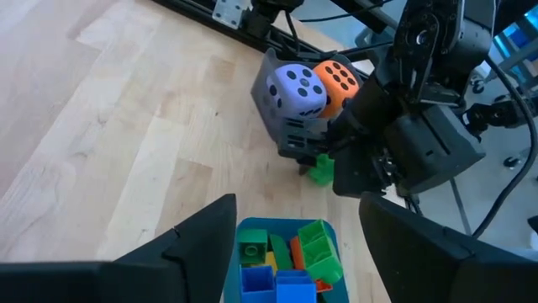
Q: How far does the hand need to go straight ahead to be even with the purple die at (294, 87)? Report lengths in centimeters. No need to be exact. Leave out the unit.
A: 31
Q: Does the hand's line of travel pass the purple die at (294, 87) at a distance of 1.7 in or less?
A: Yes.
